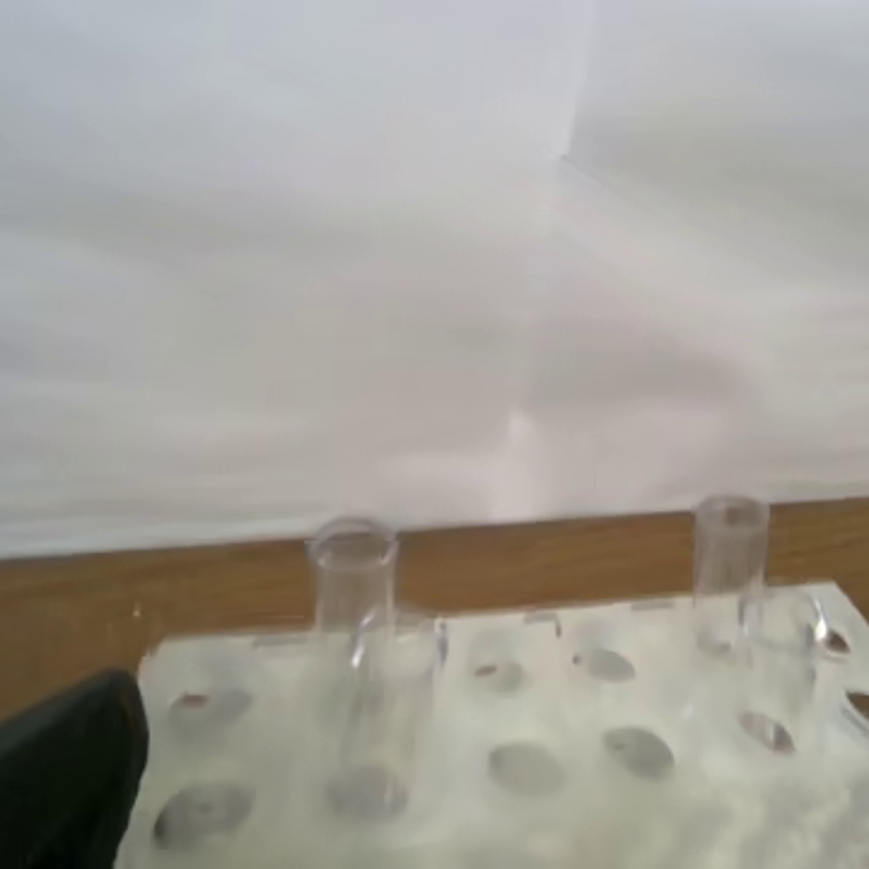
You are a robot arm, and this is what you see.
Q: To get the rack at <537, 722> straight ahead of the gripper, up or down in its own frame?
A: down
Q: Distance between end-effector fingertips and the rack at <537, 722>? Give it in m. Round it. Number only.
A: 0.08
